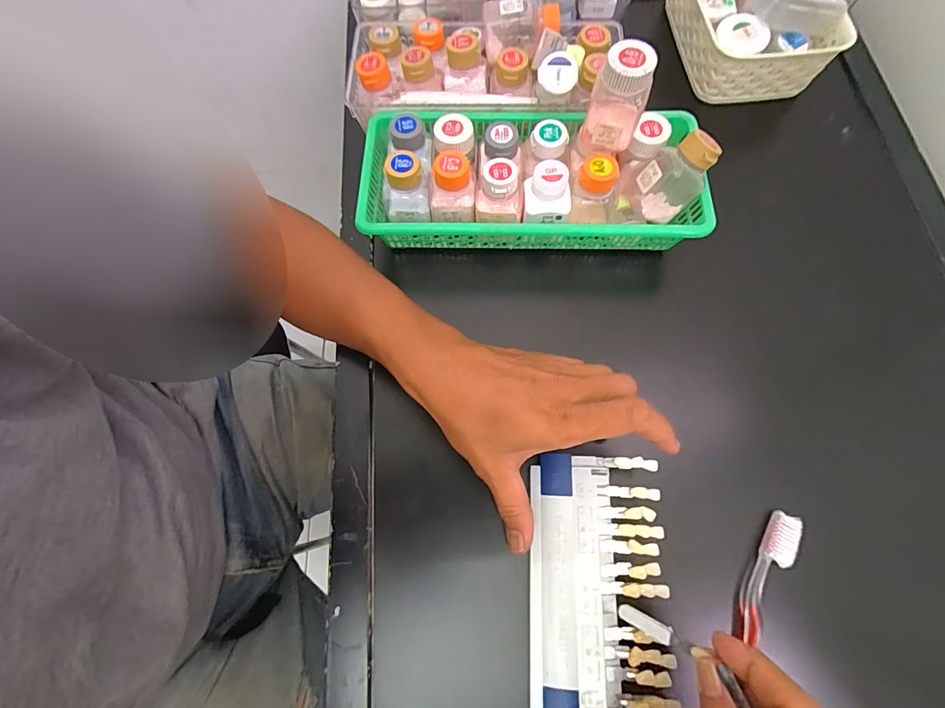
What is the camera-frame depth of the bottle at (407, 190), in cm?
37.1
